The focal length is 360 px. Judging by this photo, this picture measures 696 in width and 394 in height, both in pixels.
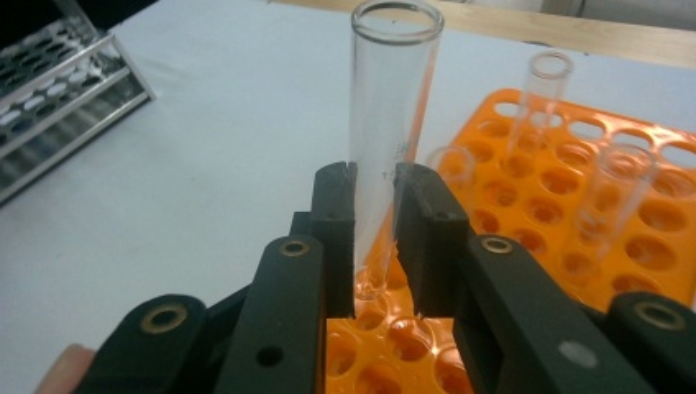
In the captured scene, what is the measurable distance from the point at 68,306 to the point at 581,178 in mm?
329

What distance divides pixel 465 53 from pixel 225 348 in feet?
1.186

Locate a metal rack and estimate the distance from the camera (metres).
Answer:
(58, 105), 0.324 metres

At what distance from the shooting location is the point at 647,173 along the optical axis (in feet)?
0.581

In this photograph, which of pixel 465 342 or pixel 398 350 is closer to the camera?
pixel 465 342

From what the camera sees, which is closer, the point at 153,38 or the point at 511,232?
the point at 511,232

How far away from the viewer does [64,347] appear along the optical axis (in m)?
0.223

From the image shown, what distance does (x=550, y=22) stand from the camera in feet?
1.297

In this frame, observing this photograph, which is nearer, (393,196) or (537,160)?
(393,196)

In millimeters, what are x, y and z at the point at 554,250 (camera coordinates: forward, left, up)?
(163, -96, -24)

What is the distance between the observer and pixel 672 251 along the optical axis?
0.154m

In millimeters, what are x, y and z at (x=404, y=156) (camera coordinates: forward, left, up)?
(80, -13, 9)

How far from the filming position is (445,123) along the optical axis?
294 millimetres

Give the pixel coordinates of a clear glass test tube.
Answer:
[386, 123]

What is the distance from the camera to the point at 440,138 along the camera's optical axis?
0.284 m

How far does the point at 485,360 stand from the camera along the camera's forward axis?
69 mm

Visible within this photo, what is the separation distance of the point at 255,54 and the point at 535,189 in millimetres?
345

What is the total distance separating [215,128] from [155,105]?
0.096m

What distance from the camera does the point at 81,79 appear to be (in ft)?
1.110
